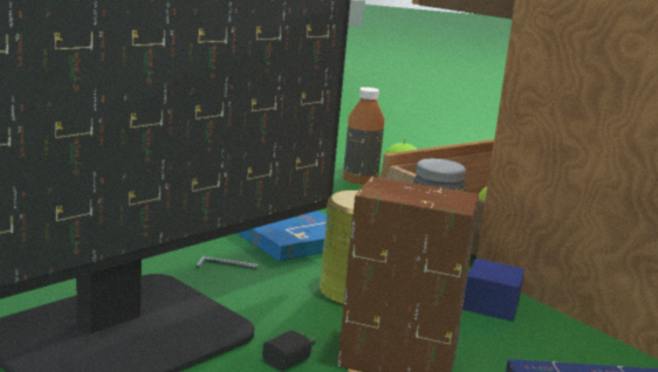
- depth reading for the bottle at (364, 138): 1229 millimeters
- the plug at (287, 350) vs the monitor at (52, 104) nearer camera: The monitor
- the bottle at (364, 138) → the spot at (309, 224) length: 277 millimeters
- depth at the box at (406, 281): 666 millimeters
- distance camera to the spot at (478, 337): 789 millimeters
